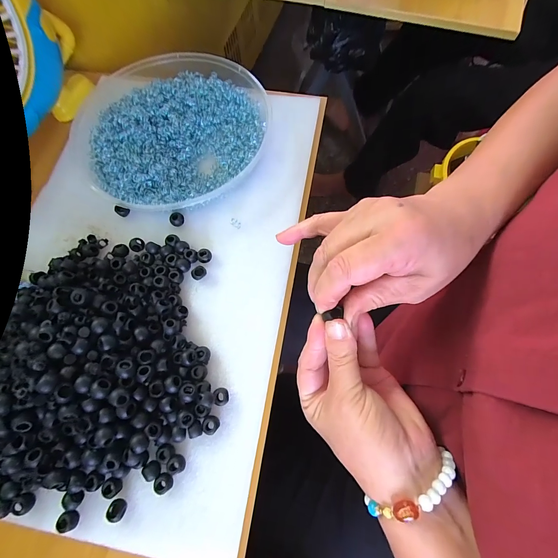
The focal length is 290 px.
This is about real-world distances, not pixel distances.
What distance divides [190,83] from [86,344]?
0.364 m

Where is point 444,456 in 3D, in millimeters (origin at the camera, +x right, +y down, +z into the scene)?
(115, 123, 201)

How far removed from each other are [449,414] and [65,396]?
11.95 inches

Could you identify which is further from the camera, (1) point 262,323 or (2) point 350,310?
(1) point 262,323

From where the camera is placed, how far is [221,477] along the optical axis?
0.259 m

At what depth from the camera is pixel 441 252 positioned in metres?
0.178

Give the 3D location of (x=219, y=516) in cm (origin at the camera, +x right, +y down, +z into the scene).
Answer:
(-5.2, 20.4, 24.8)

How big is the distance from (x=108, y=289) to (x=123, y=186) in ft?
0.413

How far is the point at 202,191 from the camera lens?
34.5 cm

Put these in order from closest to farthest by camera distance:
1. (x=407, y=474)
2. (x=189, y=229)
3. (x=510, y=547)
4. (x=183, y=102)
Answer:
(x=510, y=547) < (x=407, y=474) < (x=189, y=229) < (x=183, y=102)

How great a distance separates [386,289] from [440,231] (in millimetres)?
49

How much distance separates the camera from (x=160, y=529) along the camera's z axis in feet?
0.818

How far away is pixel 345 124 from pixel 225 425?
1.108 metres

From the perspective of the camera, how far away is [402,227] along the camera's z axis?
0.172 meters

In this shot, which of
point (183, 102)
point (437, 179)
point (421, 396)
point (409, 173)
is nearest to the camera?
point (421, 396)

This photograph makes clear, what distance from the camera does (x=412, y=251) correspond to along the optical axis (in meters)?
0.171

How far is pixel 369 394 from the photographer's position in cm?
19.2

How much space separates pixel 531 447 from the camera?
14.3 centimetres

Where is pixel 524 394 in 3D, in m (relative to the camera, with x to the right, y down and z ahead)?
(0.127, 0.060, 0.150)

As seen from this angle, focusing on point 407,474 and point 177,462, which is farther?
point 177,462

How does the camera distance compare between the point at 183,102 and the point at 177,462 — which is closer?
the point at 177,462

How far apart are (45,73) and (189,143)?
0.240 meters

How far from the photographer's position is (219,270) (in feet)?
1.066
